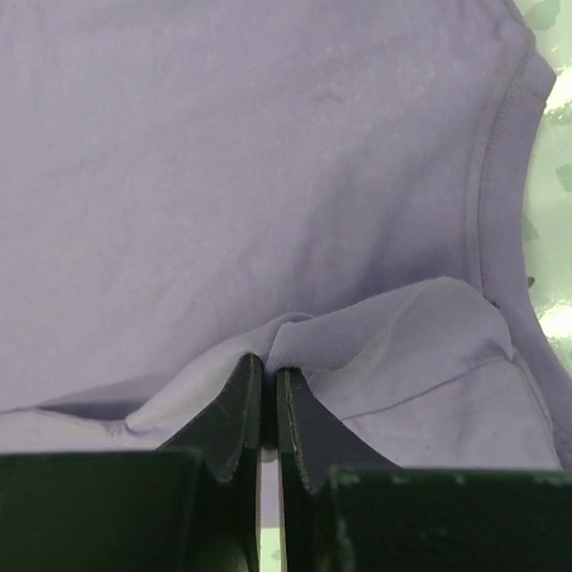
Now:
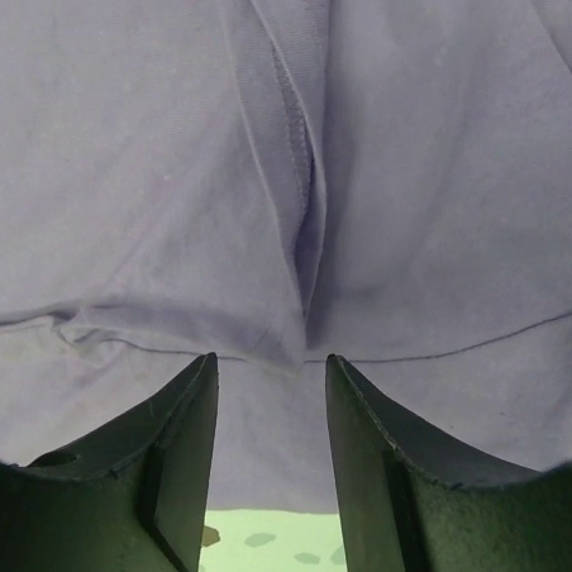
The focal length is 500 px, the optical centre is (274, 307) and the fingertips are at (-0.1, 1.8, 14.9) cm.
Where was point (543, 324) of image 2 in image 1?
[438, 386]
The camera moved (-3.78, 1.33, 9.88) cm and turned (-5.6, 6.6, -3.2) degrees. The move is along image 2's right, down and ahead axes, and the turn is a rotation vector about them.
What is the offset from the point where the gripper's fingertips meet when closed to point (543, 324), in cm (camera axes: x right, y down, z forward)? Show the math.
Match in image 1: (438, 386)
Lens distortion: small
With the camera's turn undone = (438, 386) rotated by (5.6, -6.6, 3.2) degrees = (372, 342)
Parallax in x = 372 − 543 = -171 px
Pixels from centre = 372 − 274 = 98 px
Depth = (focal length × move right − pixels from centre × move ahead) ÷ parallax = (500 × (-3.78) − 98 × 9.88) ÷ (-171) = (-1890 − 968.24) ÷ (-171) = -2858.24 ÷ (-171) = 16.7 cm
Right of the camera = (x − centre x) × depth ÷ focal length = (543 − 274) × 16.7 ÷ 500 = 9.0 cm
Down from the camera = (y − centre y) × depth ÷ focal length = (324 − 307) × 16.7 ÷ 500 = 0.6 cm
From the fingertips = (right, down, depth) − fingertips = (9.0, 0.6, 16.7) − (-0.1, 1.8, 14.9) = (9.1, -1.2, 1.8) cm
Between the fingers? no
